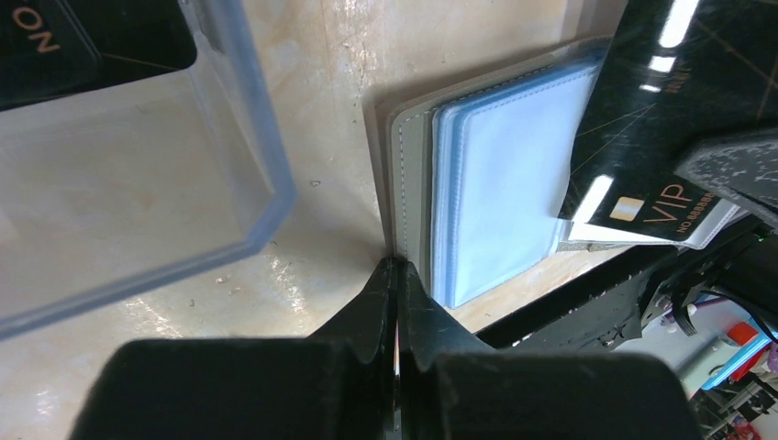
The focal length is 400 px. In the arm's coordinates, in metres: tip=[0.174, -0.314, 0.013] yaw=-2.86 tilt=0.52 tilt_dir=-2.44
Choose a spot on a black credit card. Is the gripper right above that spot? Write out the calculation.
Black credit card: at (82, 46)
Where the gripper would land: (391, 265)
Error right in the image ≈ -0.061 m
Error up in the image ≈ 0.092 m
Image right, in the arm's axes = (cos(yaw), sin(yaw)) = (cos(-2.86), sin(-2.86)) = (-0.961, -0.278)
Image up, in the arm's axes = (-sin(yaw), cos(yaw)) = (0.278, -0.961)
Move = error right × image right + error up × image up = -0.061 × (-0.961, -0.278) + 0.092 × (0.278, -0.961) = (0.084, -0.071) m
Goal = tip + move = (0.174, -0.314) + (0.084, -0.071) = (0.258, -0.385) m
Length of the move = √(0.084² + (-0.071)²) = 0.110 m
Lined up (within 0.02 m)? 0.110 ≥ 0.02, so no
